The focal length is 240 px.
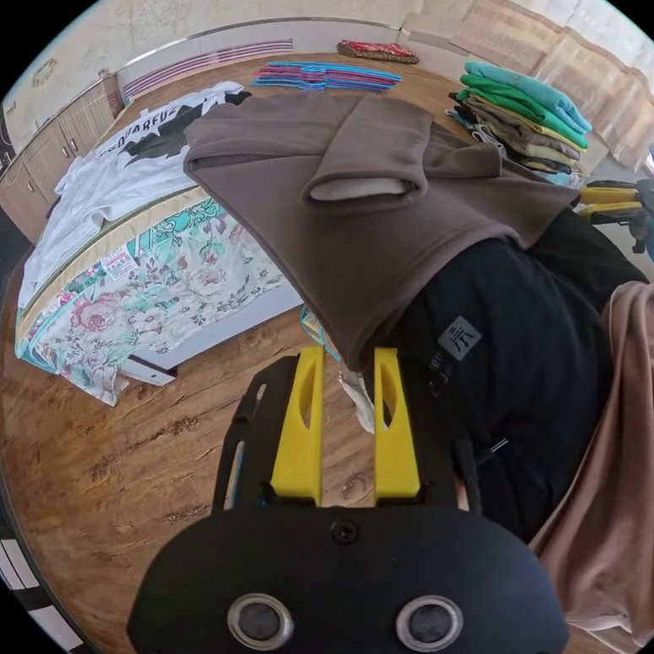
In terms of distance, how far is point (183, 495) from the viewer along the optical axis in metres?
0.582

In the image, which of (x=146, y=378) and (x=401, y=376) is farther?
(x=146, y=378)

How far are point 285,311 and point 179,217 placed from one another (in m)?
0.555

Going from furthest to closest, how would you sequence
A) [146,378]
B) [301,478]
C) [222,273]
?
[146,378], [222,273], [301,478]

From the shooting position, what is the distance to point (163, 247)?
0.305 m

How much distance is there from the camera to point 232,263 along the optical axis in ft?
1.339

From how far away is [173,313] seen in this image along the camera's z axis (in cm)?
43.0

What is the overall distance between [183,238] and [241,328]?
0.420 m

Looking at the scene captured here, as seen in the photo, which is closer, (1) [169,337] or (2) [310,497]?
(2) [310,497]

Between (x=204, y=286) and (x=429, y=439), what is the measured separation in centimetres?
45.5

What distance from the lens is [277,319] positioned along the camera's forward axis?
0.816 meters

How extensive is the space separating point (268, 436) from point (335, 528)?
0.128 feet

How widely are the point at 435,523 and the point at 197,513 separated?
2.901 ft

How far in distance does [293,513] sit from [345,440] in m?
0.702

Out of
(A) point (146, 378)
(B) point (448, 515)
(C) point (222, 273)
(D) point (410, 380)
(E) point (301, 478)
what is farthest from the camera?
(A) point (146, 378)

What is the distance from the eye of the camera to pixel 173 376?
713 millimetres

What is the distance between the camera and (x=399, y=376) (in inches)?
3.67

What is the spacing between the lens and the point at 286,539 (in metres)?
0.041

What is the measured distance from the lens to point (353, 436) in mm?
685

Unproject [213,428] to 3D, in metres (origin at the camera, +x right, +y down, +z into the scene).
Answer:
(-0.370, 0.314, 0.674)

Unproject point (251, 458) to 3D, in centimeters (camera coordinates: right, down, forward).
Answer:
(-2.5, 4.1, 6.7)

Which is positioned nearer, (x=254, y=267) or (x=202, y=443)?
(x=254, y=267)

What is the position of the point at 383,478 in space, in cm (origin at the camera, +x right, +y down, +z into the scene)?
(1.6, 4.4, 5.9)
